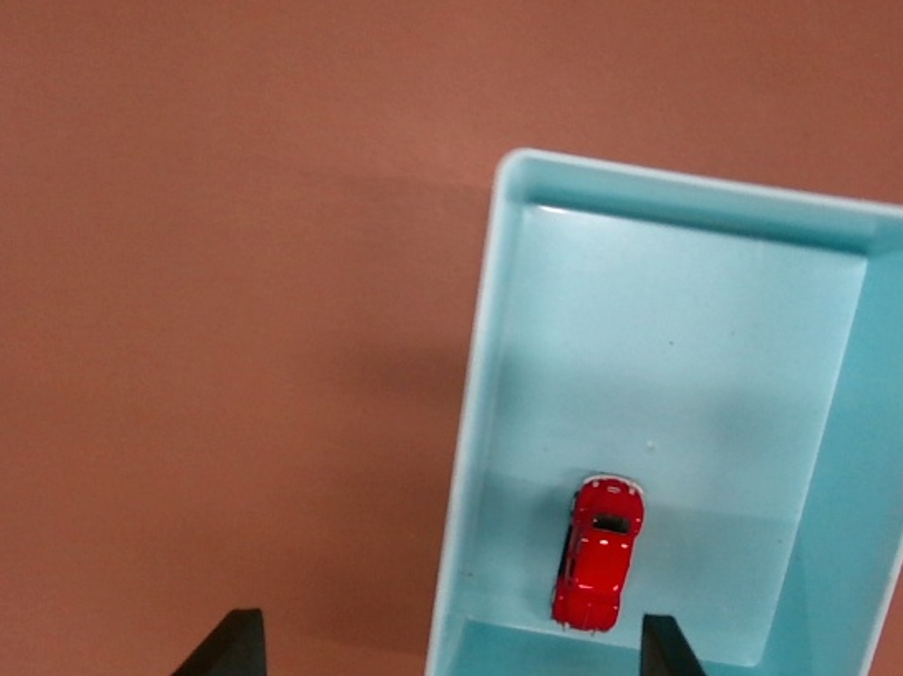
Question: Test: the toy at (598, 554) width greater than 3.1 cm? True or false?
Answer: True

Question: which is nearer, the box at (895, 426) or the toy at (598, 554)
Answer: box

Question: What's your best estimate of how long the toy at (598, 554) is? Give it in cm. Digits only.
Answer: 10.6

